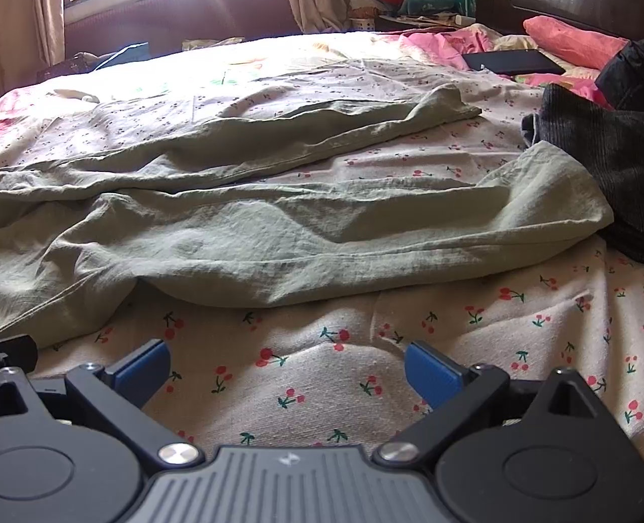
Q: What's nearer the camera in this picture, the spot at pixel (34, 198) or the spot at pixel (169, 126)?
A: The spot at pixel (34, 198).
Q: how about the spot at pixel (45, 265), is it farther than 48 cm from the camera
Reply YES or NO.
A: NO.
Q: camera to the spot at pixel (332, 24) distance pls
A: 182.8 cm.
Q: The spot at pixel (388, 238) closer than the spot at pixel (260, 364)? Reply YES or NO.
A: NO.
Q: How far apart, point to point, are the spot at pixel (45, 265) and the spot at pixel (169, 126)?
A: 30.5 cm.
